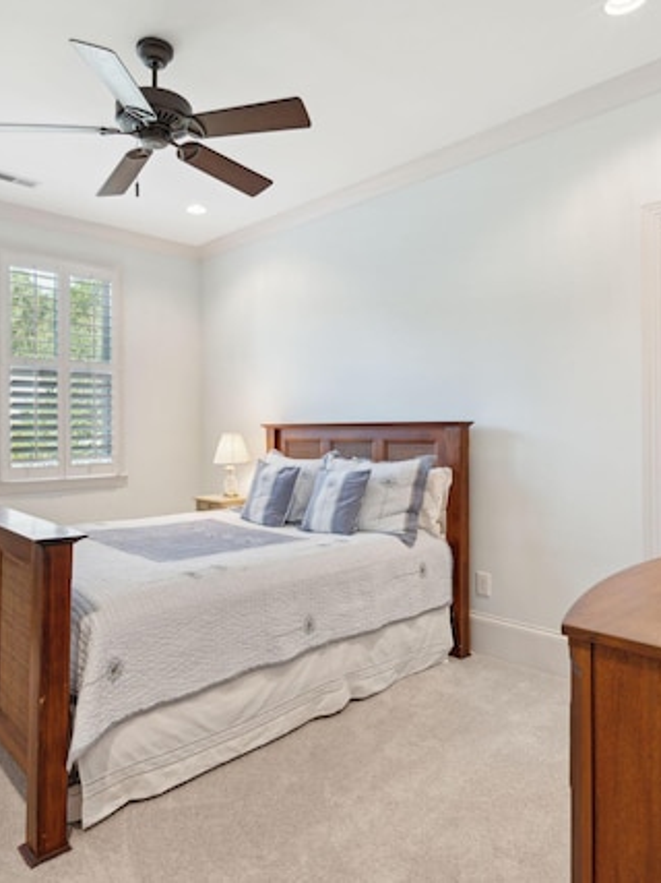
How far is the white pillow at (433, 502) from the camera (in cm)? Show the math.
Edge pixels: (441, 466), (433, 536)
Real size ~ 37.8 cm
Size in the image = sqrt((441 - 433)**2 + (536 - 466)**2) = 70 px
Focal length ~ 610 px
Depth = focal length * real size / size in the image = 610 * 37.8 / 70 = 329.4 cm
